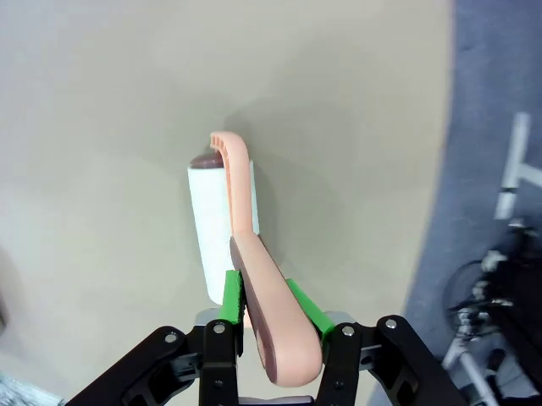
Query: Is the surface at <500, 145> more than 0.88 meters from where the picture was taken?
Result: Yes.
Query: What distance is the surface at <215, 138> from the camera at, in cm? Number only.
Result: 19.3
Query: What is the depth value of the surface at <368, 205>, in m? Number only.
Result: 0.241
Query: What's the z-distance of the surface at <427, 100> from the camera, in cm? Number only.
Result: 21.0
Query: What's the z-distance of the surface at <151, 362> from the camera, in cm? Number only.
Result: 8.4
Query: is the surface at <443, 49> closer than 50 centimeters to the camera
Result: Yes.
